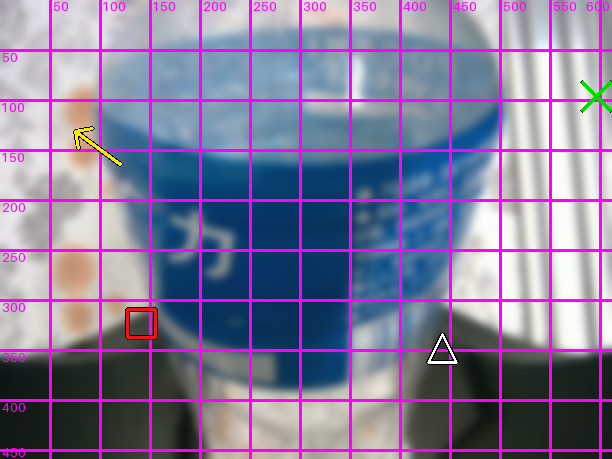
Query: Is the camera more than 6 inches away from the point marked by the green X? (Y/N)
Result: Y
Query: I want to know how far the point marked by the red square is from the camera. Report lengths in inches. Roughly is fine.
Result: 3
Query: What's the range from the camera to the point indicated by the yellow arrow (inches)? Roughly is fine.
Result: 13
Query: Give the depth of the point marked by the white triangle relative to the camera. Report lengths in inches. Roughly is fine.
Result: 3
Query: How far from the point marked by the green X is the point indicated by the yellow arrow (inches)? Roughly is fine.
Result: 18
